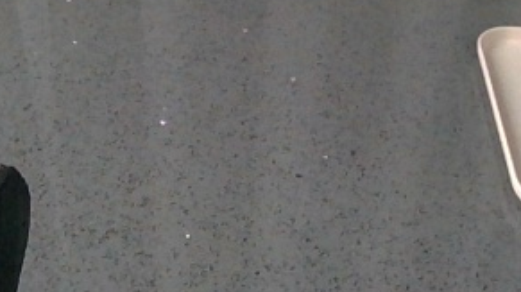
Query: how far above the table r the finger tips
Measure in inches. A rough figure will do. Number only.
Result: 9
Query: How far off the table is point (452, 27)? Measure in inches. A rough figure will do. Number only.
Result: 0
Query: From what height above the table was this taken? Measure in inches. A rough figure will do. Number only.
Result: 12
